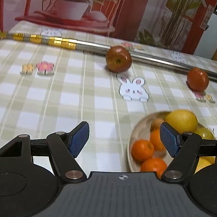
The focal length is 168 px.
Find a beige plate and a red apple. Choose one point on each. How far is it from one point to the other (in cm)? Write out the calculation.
Beige plate: pixel (135, 137), depth ≈ 27.4 cm
Red apple: pixel (119, 58), depth ≈ 40.8 cm
Difference across the image ≈ 15.5 cm
Depth difference = 40.8 - 27.4 = 13.4 cm
Straight-line distance = sqrt(difference across the image^2 + depth difference^2) = sqrt(15.5^2 + 13.4^2) = 20.5 cm
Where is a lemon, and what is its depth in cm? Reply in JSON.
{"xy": [182, 120], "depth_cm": 28.7}
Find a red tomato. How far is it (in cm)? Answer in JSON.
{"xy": [197, 79], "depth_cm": 45.6}
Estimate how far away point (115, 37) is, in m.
0.90
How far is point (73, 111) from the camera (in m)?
0.30
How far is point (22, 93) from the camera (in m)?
0.29
